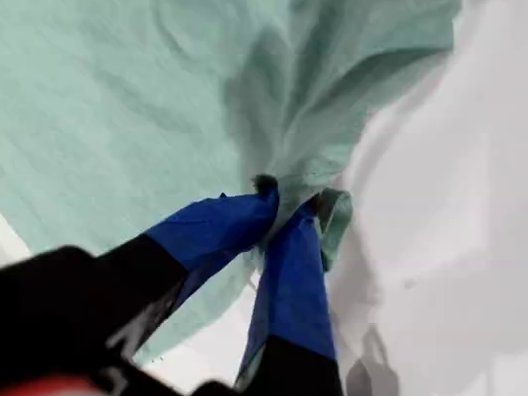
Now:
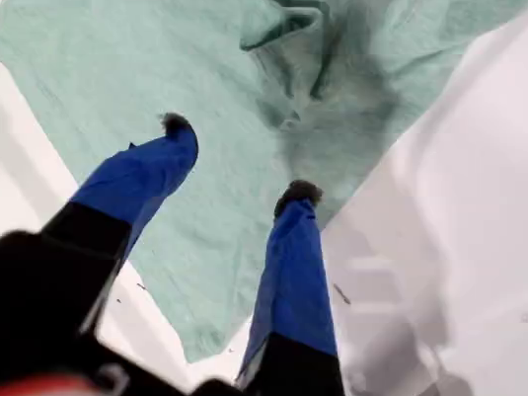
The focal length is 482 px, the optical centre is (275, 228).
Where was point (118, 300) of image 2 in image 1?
hidden
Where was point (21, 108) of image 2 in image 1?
out of view
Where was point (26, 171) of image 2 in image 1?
out of view
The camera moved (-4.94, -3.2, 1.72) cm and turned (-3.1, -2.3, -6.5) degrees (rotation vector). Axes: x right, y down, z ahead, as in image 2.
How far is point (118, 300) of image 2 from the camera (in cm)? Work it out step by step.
In image 1: hidden, so can't triangulate
Depth by eye ≈ 40.0 cm
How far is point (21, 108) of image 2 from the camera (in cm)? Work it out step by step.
In image 1: out of view, so can't triangulate
Depth by eye ≈ 35.7 cm
